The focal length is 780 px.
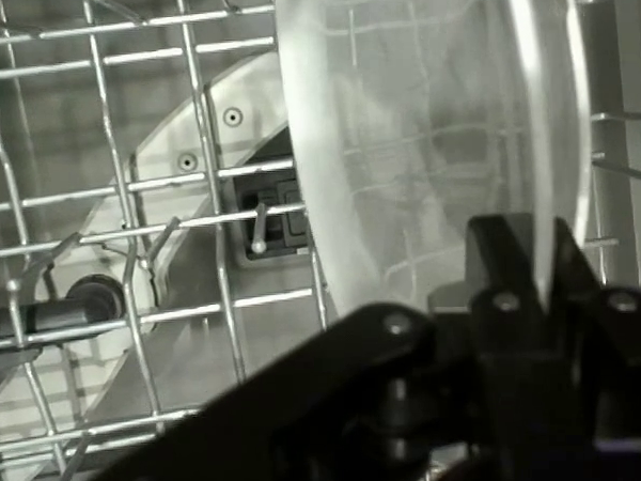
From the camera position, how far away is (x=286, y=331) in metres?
0.410

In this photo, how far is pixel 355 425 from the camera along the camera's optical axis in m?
0.120

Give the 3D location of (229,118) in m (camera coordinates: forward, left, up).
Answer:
(0.392, 0.045, 0.061)

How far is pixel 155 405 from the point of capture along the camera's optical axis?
0.379 meters

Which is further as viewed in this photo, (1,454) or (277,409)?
(1,454)

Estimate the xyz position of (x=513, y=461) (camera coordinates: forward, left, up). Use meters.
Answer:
(0.085, -0.021, -0.024)

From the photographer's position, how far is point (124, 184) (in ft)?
1.222

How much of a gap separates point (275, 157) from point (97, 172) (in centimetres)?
41.0

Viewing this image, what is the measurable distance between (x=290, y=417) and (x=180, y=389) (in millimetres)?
323

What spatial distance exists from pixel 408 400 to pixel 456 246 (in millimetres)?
96

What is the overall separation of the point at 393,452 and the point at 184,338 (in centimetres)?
29.7

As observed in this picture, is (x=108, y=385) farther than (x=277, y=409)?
Yes

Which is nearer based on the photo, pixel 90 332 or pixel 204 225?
pixel 90 332

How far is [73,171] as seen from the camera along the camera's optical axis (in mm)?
762

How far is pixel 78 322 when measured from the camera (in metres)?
0.364

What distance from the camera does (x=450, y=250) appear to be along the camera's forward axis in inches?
8.41

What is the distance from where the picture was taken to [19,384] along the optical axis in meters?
0.406

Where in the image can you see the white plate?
[433, 78]
